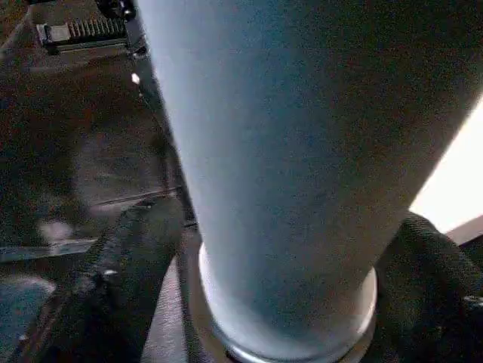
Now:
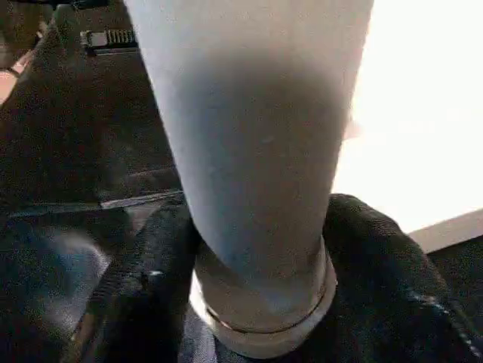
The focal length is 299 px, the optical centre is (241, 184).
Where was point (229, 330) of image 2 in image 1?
out of view
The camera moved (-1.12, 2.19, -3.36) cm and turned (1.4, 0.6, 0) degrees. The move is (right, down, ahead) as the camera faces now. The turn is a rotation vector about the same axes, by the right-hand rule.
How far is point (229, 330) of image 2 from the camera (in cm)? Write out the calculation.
In image 1: out of view, so can't triangulate
Estimated depth ≈ 10.1 cm
